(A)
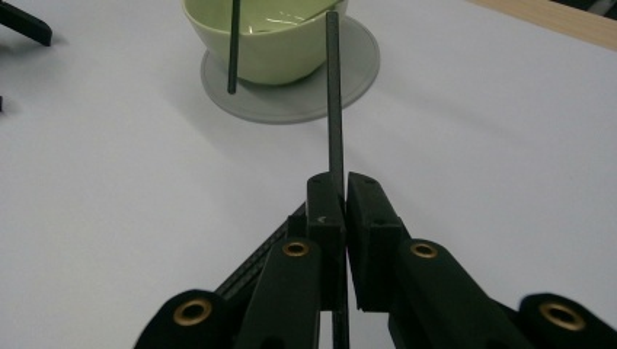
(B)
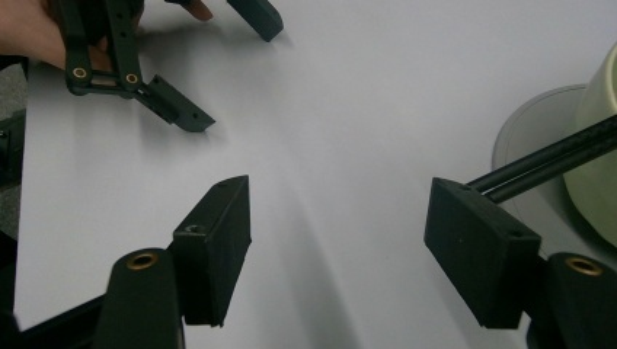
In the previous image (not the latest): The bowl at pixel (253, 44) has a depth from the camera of 20.2 centimetres.
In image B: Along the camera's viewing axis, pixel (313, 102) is 21.4 centimetres out.
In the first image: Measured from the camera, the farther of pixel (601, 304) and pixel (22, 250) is pixel (22, 250).
